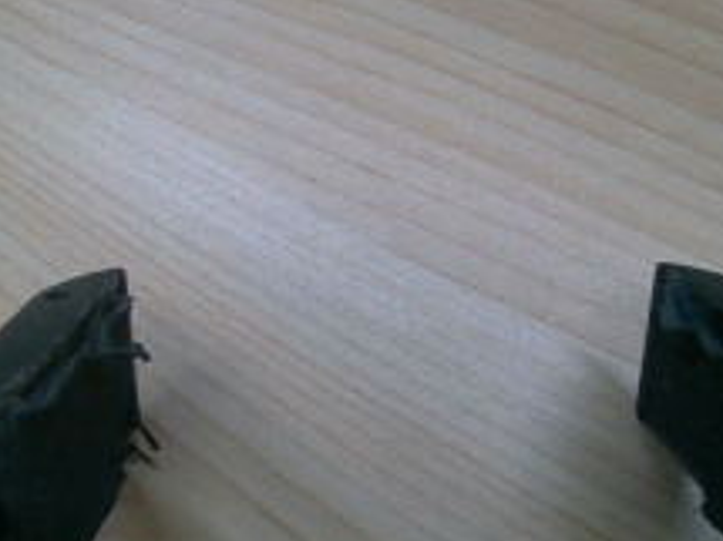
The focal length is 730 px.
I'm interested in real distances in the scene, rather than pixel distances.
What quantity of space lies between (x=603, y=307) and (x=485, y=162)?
3.2cm

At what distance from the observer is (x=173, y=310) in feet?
0.37

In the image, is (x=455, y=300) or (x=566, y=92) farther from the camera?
(x=566, y=92)

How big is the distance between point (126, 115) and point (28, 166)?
0.064 feet

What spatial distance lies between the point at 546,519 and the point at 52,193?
9.4cm

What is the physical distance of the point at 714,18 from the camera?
5.95 inches

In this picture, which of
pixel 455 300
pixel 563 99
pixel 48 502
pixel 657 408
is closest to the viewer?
pixel 48 502

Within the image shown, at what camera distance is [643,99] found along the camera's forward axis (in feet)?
0.46

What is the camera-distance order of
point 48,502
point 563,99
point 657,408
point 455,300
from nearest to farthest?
point 48,502, point 657,408, point 455,300, point 563,99

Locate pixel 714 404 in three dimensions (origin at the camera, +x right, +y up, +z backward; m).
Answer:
(0.037, -0.014, -0.078)

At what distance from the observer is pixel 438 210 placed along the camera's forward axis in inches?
4.93

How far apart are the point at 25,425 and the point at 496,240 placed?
0.08 m

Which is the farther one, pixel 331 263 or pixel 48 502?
pixel 331 263

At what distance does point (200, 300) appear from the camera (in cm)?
11.5

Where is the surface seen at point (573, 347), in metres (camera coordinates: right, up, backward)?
(0.033, -0.012, -0.115)

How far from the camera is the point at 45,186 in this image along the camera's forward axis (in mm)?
124

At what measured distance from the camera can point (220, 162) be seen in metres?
0.13

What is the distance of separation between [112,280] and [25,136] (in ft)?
0.19

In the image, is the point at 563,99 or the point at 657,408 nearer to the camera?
the point at 657,408

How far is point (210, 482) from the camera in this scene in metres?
0.10

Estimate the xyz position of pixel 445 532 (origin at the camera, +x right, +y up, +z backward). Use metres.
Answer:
(0.011, -0.036, -0.101)

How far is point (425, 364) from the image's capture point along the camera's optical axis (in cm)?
11.2
